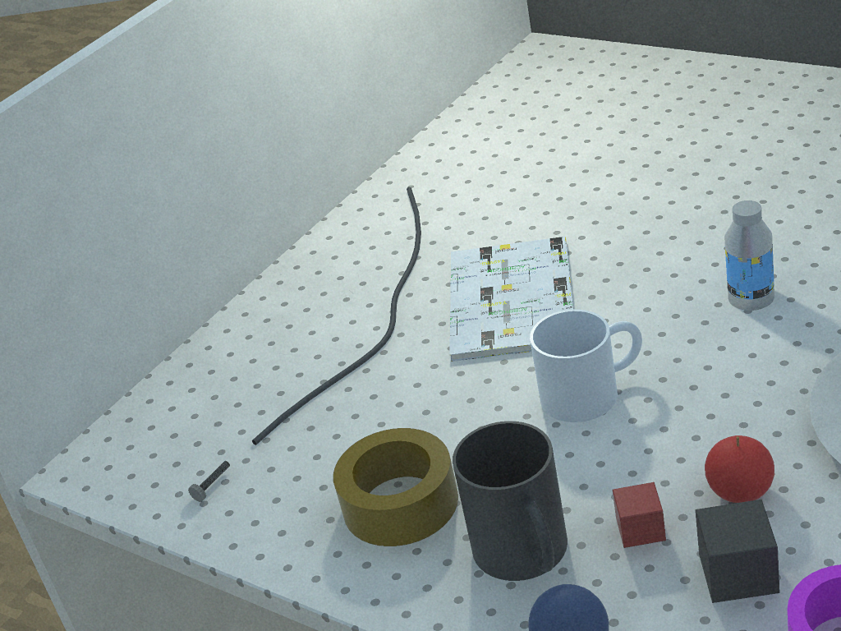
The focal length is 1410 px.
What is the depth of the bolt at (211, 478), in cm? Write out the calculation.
True span ~ 5.3 cm
Edge pixels: (192, 497), (228, 462)
Span in the image = sqrt((228 - 192)**2 + (497 - 462)**2) = 50 px
Depth = focal length * true span / span in the image = 1410 * 5.3 / 50 = 149.5 cm
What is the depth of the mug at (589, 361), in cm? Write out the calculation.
True span ~ 10.9 cm
Edge pixels: (581, 310), (598, 416)
Span in the image = sqrt((598 - 581)**2 + (416 - 310)**2) = 107 px
Depth = focal length * true span / span in the image = 1410 * 10.9 / 107 = 143.6 cm
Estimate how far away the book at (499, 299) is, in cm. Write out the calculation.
True span ~ 13.8 cm
Edge pixels: (450, 306), (570, 291)
Span in the image = sqrt((570 - 450)**2 + (306 - 291)**2) = 121 px
Depth = focal length * true span / span in the image = 1410 * 13.8 / 121 = 160.8 cm
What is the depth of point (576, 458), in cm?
138.3
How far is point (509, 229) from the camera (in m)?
1.735
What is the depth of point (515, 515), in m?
1.220
